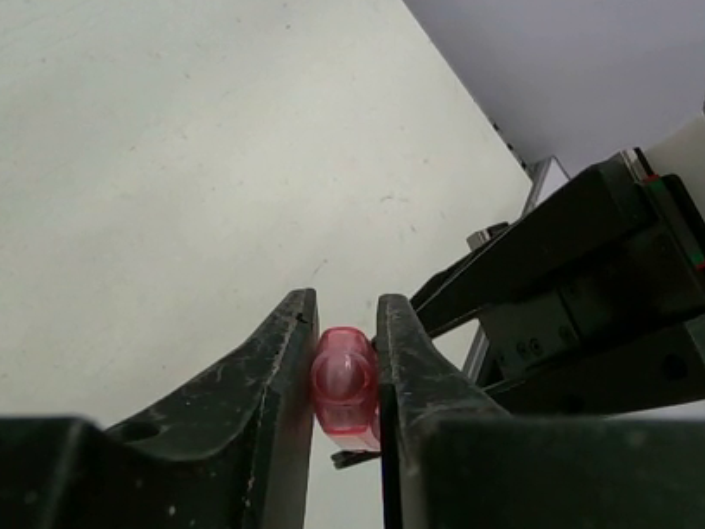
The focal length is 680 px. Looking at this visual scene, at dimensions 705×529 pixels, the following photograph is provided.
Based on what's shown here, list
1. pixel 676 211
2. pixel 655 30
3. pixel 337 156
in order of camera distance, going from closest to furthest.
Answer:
pixel 676 211 < pixel 337 156 < pixel 655 30

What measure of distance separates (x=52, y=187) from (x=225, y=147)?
0.417 ft

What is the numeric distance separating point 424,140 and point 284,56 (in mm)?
169

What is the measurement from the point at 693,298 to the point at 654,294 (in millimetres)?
12

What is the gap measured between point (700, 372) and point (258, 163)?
13.94 inches

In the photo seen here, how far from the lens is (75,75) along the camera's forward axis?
0.40 meters

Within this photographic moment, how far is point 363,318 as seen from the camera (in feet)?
1.65

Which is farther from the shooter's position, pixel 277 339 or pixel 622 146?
pixel 622 146

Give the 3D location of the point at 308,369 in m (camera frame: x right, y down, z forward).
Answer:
(-0.008, 0.018, 0.120)

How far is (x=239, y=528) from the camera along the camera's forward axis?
0.214ft

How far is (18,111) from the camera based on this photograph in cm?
36.4

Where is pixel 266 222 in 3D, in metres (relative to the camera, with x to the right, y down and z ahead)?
(-0.058, -0.029, 0.466)

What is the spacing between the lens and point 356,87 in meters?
0.59

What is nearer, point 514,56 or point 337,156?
point 337,156

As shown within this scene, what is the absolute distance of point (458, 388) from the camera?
9.2 centimetres

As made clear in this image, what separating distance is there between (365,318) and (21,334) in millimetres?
243

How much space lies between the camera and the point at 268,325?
0.12 meters

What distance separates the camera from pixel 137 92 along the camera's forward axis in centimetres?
42.2

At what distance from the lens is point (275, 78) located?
1.700 feet

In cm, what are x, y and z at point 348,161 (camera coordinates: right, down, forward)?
(-0.3, -8.4, 54.9)

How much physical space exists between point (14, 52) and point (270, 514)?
0.37 metres

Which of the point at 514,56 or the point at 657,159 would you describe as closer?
the point at 657,159

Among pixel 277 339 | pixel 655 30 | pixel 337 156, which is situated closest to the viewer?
pixel 277 339
